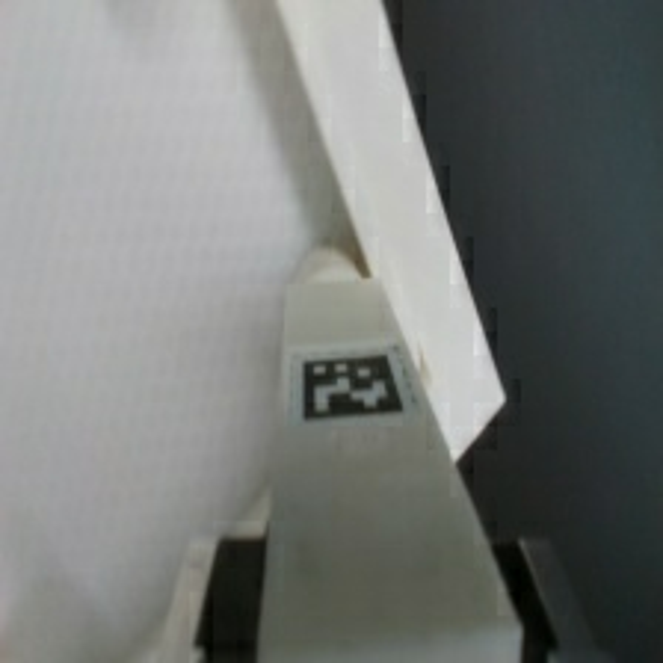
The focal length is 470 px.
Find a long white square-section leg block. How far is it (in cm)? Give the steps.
Pixel: (347, 57)
Edge pixels: (357, 233), (441, 205)
Size in the image = √((441 - 357)² + (233 - 205)²) = 89 px
Physical size ≈ 2.9 cm
Depth = focal length × physical size / size in the image = 470 × 2.9 / 89 = 15.3 cm
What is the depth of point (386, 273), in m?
0.16
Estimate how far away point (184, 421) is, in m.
0.18
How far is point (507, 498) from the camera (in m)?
0.21
